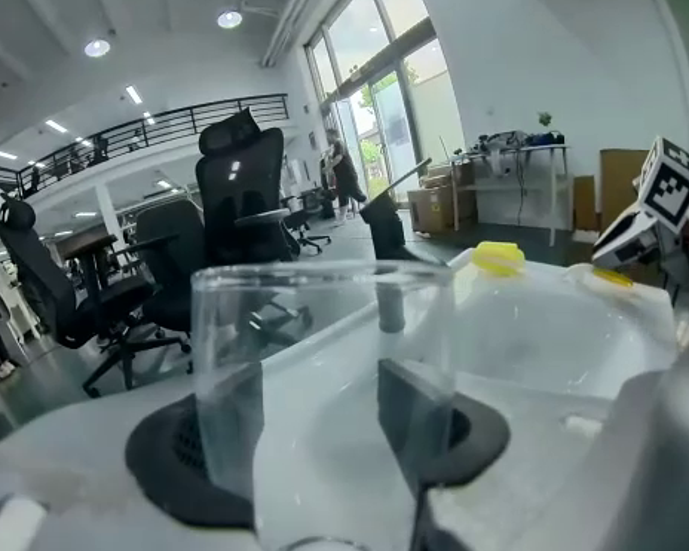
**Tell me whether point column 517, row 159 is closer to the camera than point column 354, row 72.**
yes

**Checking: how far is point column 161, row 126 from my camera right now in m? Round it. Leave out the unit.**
3.5

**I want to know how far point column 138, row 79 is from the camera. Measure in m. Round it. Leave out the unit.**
2.7

